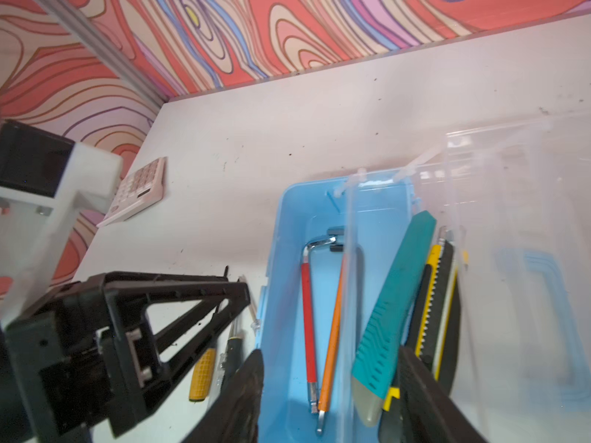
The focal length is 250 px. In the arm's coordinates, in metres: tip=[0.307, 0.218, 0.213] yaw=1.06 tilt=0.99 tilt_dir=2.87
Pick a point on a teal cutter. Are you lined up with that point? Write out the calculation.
Teal cutter: pixel (376, 356)
Where the gripper would land, going straight down: (374, 360)
Error right in the image ~ 0.001 m
Error up in the image ~ 0.002 m
Image right, in the arm's axes = (cos(yaw), sin(yaw)) = (cos(1.06), sin(1.06)) = (0.489, 0.872)
Image up, in the arm's axes = (-sin(yaw), cos(yaw)) = (-0.872, 0.489)
Move = error right * image right + error up * image up = 0.001 * (0.489, 0.872) + 0.002 * (-0.872, 0.489) = (-0.001, 0.002) m
Goal = tip + move = (0.307, 0.218) + (-0.001, 0.002) = (0.306, 0.220) m
Length of the move = sqrt((-0.001)**2 + 0.002**2) = 0.002 m
Lined up (within 0.02 m)? 0.002 < 0.02, so yes
